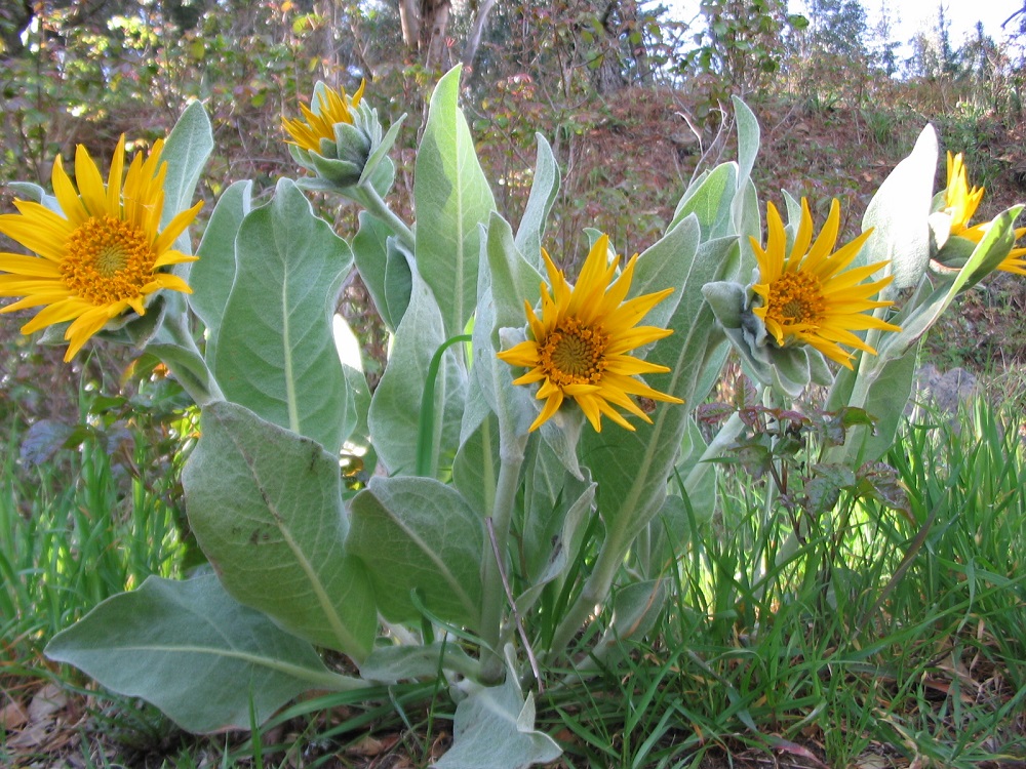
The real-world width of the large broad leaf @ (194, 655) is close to 0.08 metres.
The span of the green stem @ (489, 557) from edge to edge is 0.01 metres.
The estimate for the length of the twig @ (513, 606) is 0.08 metres.
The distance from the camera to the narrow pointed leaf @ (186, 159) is 0.68 metres.
